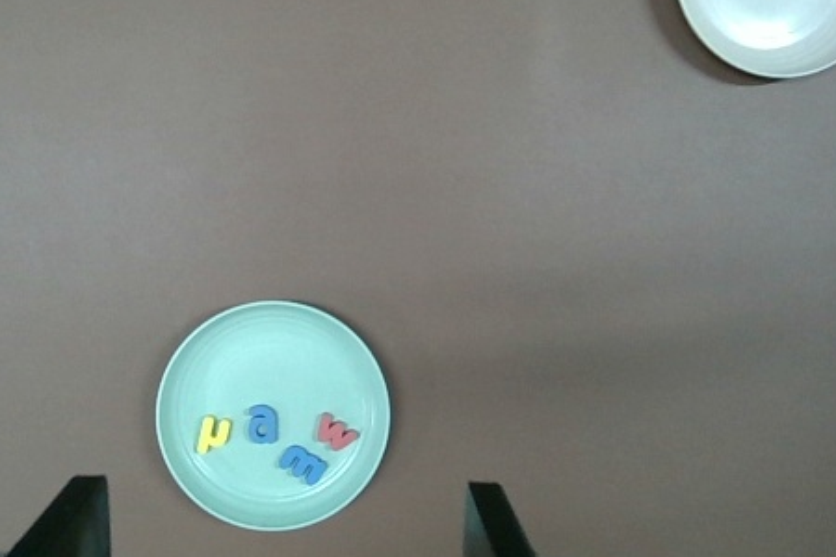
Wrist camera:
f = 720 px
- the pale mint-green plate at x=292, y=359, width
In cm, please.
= 20.1
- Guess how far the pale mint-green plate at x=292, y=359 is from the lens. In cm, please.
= 63.5
